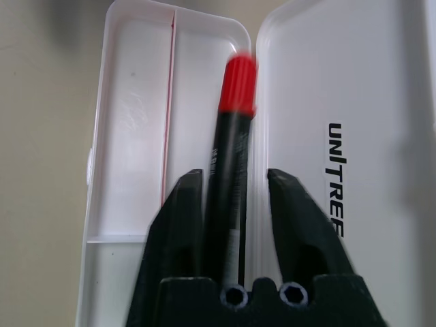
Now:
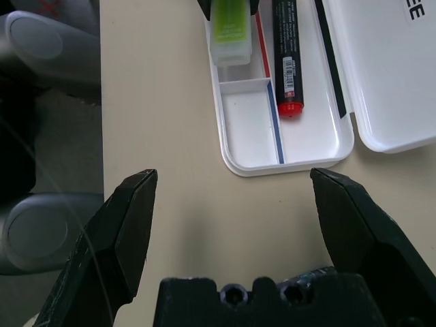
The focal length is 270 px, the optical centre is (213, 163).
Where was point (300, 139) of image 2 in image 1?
hidden
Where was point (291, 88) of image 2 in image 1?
hidden
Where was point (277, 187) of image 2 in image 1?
out of view
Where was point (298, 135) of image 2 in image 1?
hidden
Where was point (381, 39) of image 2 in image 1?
hidden
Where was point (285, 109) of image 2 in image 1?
hidden
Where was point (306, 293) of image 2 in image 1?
on the gripper
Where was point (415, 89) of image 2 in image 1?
hidden
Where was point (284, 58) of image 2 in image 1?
hidden
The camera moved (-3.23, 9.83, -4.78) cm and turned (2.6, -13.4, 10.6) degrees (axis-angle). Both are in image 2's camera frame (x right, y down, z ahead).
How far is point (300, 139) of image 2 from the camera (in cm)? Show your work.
Same point in image 1: hidden, so can't triangulate
Depth ~ 18.6 cm
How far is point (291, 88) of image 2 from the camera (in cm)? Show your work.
Same point in image 1: hidden, so can't triangulate
Depth ~ 18.0 cm
